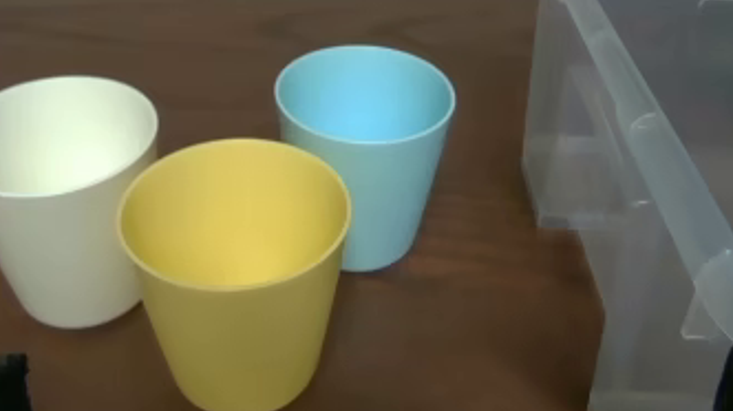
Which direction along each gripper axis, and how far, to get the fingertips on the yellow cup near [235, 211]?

Left 4.8 cm, down 7.8 cm, forward 16.6 cm.

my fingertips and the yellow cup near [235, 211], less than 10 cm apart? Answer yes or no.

No.

